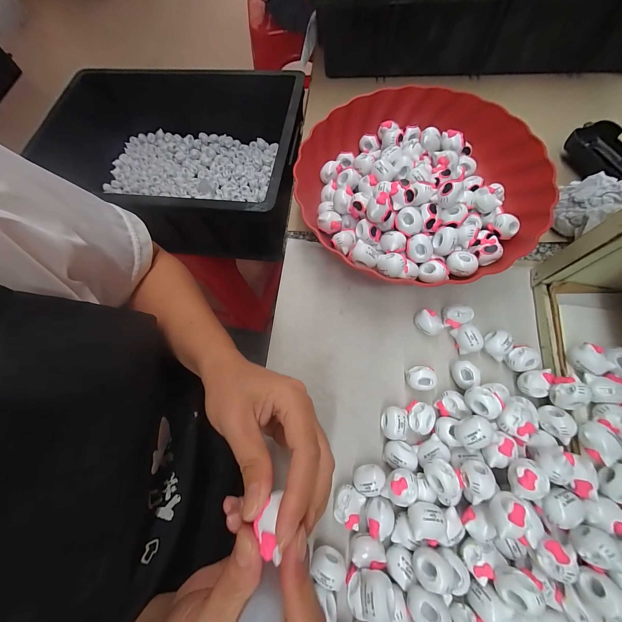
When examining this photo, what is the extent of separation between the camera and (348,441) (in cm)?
23.3

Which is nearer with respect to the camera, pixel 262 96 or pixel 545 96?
pixel 545 96

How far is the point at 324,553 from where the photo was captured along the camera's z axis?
198 millimetres

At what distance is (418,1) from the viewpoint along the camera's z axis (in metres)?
0.295

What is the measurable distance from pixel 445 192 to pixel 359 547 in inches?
11.69

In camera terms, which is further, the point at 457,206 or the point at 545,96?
the point at 545,96

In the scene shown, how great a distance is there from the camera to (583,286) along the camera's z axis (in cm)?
24.2

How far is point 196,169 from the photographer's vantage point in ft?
2.190

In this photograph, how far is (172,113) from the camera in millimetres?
659

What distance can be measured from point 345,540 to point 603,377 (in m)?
0.241

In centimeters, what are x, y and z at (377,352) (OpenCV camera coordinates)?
(6.4, 4.0, 25.8)

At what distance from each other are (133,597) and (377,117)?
0.493 metres

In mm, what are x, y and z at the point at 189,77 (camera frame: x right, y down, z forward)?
(-272, -523, 592)

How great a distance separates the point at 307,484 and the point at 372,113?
1.237 feet

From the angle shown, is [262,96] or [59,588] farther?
[262,96]

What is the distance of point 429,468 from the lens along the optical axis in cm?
19.3

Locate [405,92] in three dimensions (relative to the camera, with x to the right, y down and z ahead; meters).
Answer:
(0.109, -0.252, 0.305)

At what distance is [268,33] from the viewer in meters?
0.918

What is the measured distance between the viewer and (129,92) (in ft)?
2.043

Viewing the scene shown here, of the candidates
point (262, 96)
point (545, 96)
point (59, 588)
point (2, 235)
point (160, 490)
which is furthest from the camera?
point (262, 96)

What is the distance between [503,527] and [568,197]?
0.298m

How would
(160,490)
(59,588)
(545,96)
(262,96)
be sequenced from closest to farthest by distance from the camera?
(59,588)
(160,490)
(545,96)
(262,96)

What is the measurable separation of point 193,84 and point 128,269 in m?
0.603
